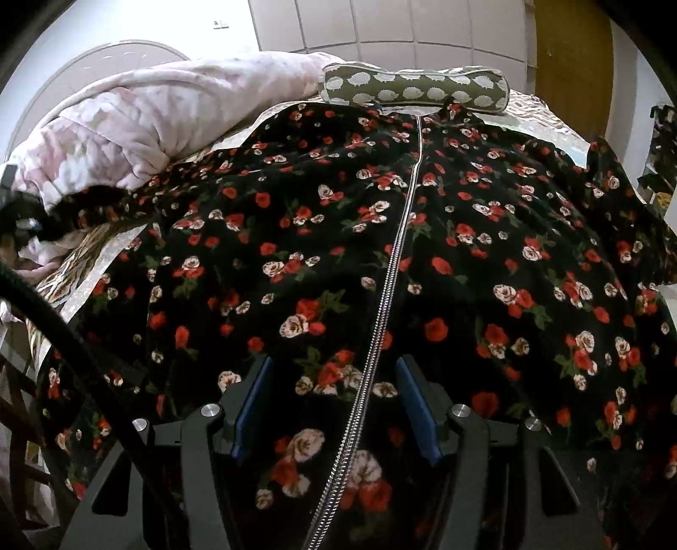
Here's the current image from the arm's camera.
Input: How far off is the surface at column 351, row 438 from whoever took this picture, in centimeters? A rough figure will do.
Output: 8 centimeters
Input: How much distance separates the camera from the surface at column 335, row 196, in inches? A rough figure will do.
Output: 8 inches
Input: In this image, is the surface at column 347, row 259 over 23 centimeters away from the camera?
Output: no
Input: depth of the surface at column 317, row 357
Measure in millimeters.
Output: 121 millimeters
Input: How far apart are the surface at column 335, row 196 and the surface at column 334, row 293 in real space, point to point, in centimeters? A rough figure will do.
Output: 10 centimeters
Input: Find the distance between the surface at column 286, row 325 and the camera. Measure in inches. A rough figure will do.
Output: 5 inches
